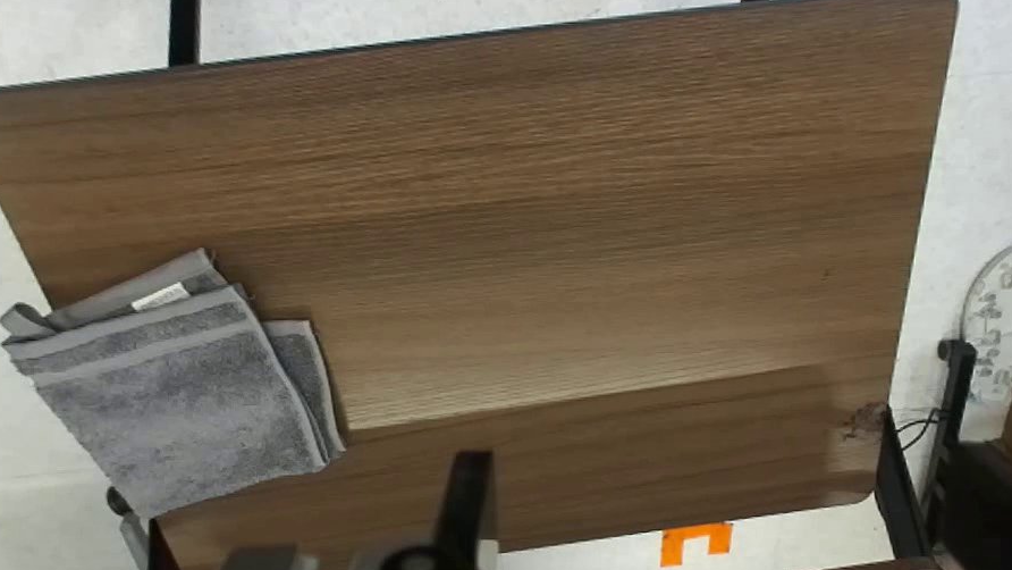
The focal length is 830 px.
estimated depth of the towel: 584 mm
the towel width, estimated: 183 mm
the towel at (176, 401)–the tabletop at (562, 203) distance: 303 mm
